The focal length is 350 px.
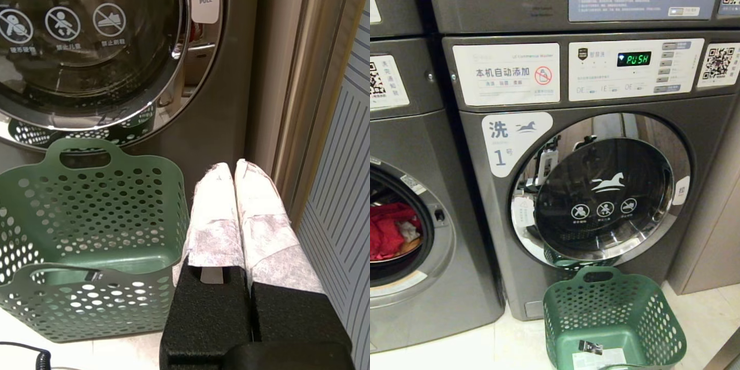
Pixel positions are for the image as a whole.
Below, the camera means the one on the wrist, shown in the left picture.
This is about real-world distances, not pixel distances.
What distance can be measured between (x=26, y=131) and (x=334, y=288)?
60.3 centimetres

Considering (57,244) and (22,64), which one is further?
(57,244)

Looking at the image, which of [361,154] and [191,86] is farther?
[191,86]

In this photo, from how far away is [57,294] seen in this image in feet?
1.833

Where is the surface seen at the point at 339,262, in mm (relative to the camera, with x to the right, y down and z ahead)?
(180, 91, 399)

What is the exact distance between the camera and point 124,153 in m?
0.704

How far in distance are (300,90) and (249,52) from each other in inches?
13.55

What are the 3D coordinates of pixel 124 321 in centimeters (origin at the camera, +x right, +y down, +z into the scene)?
(-11.7, 26.3, 68.3)

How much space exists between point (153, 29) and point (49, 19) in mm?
167

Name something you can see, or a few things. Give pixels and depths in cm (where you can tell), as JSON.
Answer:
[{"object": "black cable", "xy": [44, 363]}, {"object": "laundry basket", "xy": [72, 218], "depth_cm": 81.5}]

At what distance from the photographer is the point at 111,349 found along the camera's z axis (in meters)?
0.747

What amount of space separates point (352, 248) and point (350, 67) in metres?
0.185

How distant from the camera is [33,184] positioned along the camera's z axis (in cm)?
74.0

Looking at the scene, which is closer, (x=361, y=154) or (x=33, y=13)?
(x=361, y=154)

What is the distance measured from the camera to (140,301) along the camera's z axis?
616mm

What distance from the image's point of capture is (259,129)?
2.728 ft

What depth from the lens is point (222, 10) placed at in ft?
1.950

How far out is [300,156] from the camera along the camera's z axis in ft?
1.391
